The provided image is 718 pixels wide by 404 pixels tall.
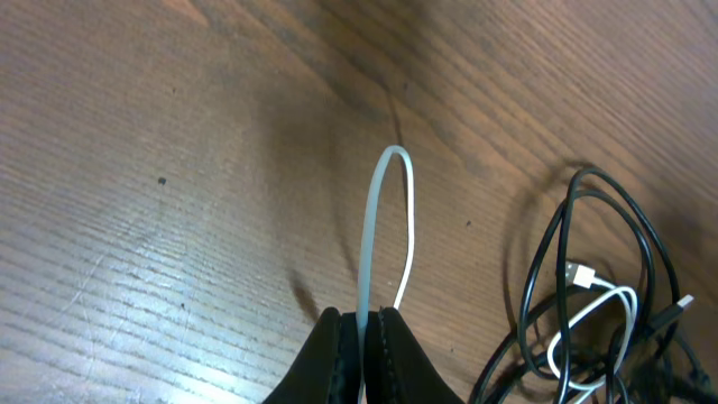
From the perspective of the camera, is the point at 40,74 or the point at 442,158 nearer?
the point at 40,74

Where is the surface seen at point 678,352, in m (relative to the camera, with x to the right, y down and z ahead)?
(0.258, 0.123, 0.295)

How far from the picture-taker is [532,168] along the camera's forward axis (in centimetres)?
24.4

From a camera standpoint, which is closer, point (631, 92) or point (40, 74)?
point (40, 74)

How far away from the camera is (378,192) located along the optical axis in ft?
0.686

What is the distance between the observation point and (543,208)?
0.248 m

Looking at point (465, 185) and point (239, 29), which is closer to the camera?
point (239, 29)

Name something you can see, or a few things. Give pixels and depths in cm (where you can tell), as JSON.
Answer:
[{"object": "white cord", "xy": [411, 213]}, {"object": "table", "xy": [134, 168], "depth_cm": 17.4}]

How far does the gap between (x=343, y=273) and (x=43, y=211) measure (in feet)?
0.480

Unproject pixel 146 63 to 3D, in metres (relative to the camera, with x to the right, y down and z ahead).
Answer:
(-0.103, -0.067, 0.173)

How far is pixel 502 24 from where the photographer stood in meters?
0.231

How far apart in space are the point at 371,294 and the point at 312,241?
48 millimetres

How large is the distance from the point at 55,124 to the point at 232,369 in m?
0.146

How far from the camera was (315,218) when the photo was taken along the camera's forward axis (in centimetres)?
20.1

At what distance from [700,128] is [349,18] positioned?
296 mm

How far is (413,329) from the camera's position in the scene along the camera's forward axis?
223 mm

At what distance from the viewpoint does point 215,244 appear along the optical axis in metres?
0.187

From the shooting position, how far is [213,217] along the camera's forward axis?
0.186 meters
